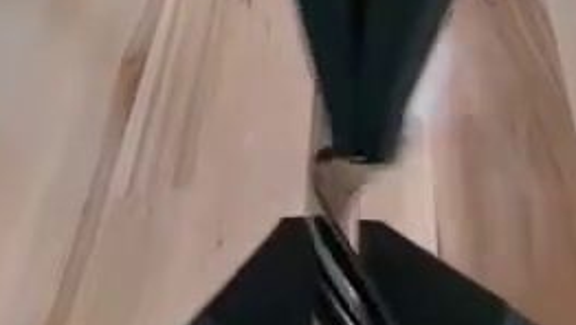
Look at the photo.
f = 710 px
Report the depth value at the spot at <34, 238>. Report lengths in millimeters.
290
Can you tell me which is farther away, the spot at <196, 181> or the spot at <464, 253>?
spot at <196, 181>
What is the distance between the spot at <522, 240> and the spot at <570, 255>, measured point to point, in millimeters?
13
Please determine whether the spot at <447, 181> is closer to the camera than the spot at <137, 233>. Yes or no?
Yes
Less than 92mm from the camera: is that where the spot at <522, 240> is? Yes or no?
No
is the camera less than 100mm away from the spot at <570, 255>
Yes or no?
No
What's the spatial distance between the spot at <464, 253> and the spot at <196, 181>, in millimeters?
108
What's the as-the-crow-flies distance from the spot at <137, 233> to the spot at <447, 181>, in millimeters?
116
